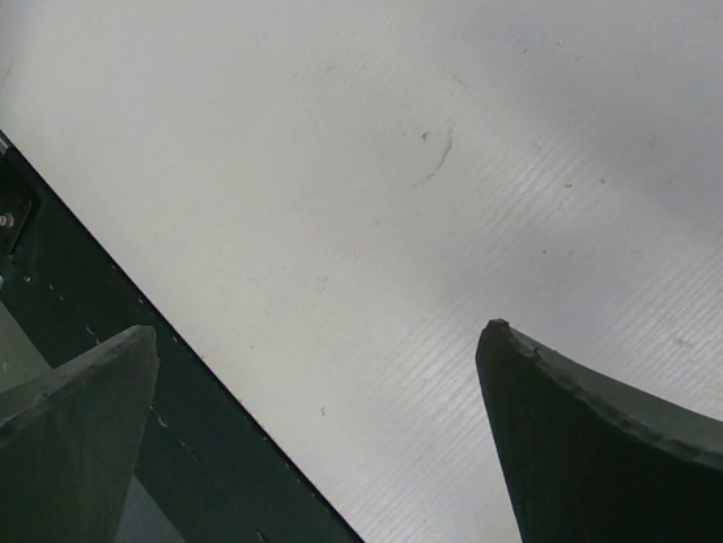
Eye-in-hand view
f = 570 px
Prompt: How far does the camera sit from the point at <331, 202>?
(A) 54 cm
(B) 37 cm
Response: B

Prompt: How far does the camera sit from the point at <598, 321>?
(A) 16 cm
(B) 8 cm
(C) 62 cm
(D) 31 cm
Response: D

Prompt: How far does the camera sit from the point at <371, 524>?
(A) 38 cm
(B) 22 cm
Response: A

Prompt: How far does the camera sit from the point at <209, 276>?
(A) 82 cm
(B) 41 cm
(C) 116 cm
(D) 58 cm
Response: B

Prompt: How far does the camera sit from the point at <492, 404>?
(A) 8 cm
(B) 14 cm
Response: B

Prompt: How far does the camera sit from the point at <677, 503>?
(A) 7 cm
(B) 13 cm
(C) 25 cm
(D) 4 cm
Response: A

